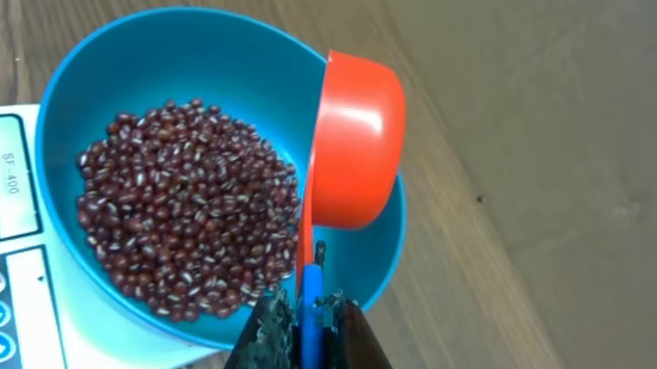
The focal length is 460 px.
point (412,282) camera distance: 0.362 m.
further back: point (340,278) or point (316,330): Point (340,278).
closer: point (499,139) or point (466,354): Point (466,354).
